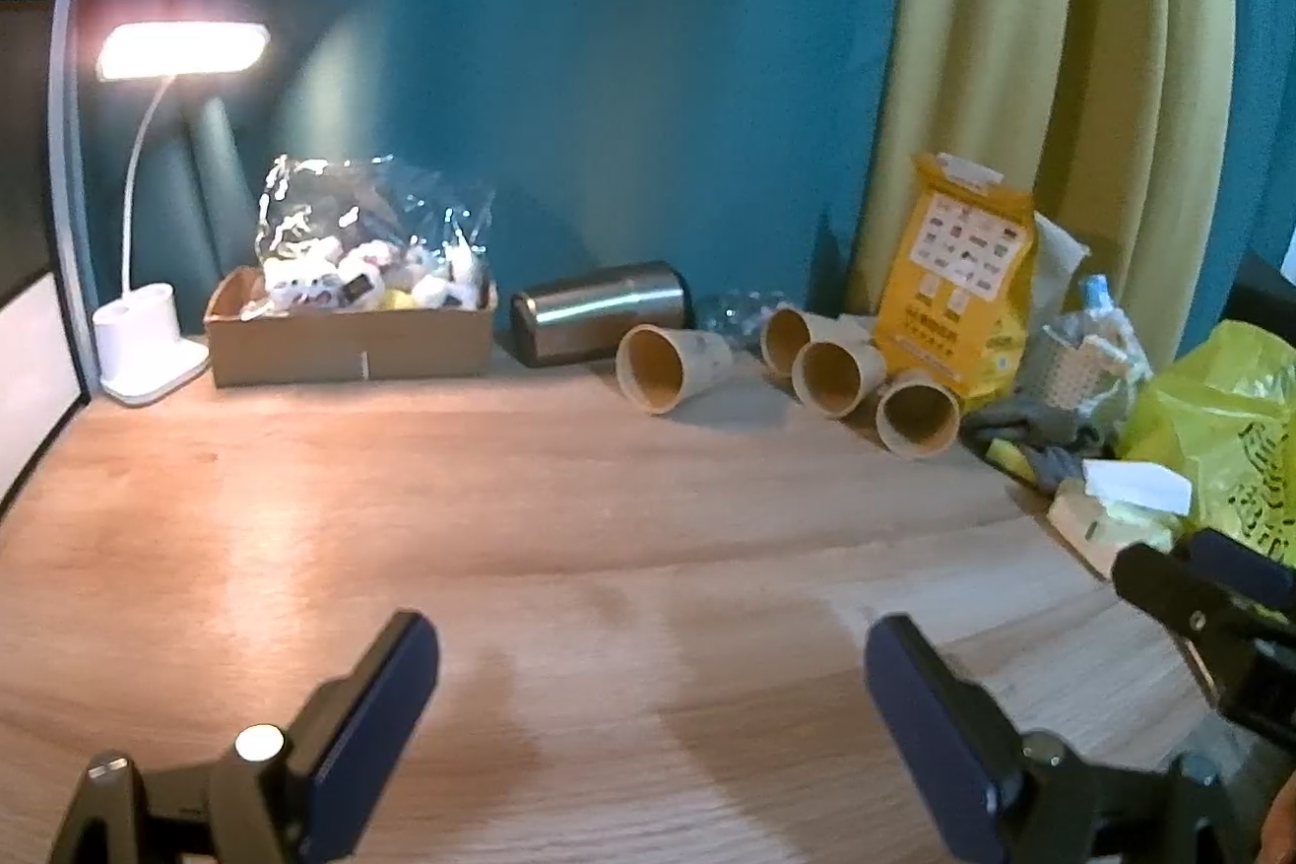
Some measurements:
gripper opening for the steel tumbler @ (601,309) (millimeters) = 79
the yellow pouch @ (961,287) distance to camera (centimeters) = 51.9
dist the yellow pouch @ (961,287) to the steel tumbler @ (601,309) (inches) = 13.9
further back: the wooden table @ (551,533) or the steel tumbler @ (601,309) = steel tumbler
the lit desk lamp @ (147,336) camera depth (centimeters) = 38.9
